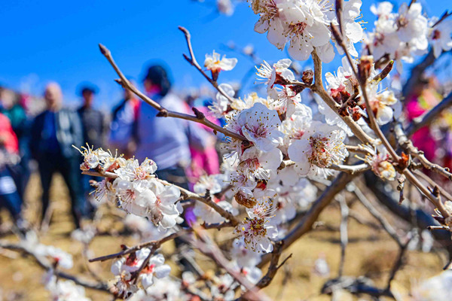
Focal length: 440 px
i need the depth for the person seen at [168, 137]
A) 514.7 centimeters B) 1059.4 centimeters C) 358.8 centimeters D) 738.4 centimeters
C
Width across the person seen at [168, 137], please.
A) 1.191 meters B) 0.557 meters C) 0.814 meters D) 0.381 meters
B
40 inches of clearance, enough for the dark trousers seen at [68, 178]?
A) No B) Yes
B
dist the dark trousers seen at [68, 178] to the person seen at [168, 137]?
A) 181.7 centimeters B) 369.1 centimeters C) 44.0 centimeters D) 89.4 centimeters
A
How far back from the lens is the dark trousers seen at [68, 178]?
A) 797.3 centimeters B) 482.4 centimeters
B
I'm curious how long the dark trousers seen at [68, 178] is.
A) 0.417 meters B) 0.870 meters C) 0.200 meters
B
